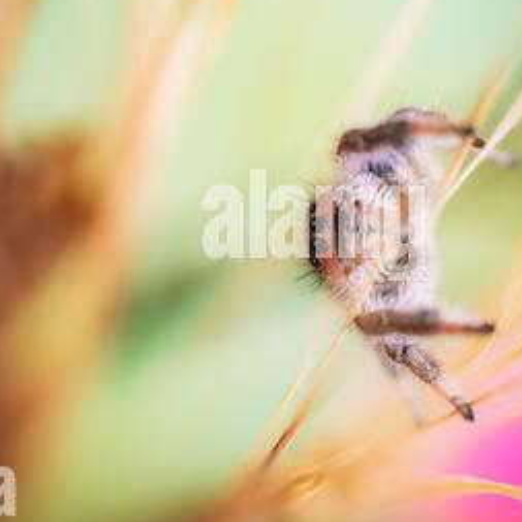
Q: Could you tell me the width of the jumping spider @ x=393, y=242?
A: 1.0 centimeters
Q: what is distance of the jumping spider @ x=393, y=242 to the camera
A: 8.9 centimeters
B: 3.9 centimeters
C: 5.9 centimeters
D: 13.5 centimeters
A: C: 5.9 centimeters
